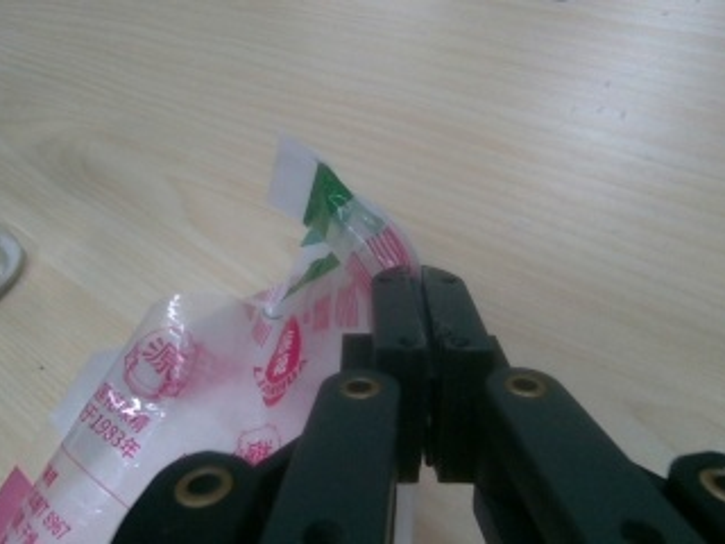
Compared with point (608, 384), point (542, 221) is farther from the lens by 4.6 centimetres.
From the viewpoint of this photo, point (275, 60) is 31.7 centimetres away.
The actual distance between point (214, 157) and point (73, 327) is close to 11.1 centimetres.
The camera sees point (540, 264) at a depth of 20.1 centimetres.
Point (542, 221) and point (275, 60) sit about 20.4 centimetres from each other.
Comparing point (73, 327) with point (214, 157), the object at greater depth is point (214, 157).
